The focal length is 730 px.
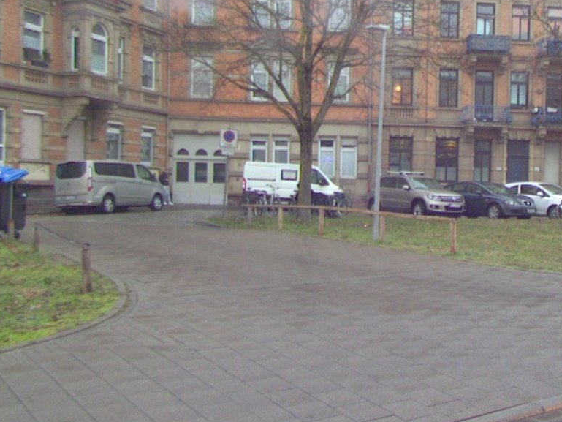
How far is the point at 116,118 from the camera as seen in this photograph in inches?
1359

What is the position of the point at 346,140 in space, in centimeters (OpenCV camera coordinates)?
(351, -357, 3790)

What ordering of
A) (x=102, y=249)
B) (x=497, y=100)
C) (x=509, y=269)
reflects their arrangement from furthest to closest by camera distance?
(x=497, y=100) > (x=102, y=249) > (x=509, y=269)

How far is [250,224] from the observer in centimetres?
2172

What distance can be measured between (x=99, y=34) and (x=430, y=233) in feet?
63.7

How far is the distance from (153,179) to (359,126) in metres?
12.0

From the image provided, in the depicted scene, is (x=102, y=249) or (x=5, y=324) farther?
(x=102, y=249)

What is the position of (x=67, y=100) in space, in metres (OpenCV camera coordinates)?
(-8.69, -4.40, 31.29)

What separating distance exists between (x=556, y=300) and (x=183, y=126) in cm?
3082

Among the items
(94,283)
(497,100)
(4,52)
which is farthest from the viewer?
(497,100)

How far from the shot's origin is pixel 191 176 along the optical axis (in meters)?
38.2

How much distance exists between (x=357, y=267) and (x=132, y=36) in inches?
1046

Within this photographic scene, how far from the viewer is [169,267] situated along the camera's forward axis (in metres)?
11.6

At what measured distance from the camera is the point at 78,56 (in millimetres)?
30969

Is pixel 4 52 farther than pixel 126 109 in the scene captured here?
No

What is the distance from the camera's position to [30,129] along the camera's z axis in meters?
30.3

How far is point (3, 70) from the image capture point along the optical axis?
28910mm

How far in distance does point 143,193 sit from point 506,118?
1872 centimetres

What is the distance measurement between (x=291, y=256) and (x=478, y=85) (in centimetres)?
3194

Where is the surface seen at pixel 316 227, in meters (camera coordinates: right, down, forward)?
(0.98, 0.41, 18.92)

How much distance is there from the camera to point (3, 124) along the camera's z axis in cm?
2926

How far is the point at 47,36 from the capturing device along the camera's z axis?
3072cm

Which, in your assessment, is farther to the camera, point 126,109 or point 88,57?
point 126,109
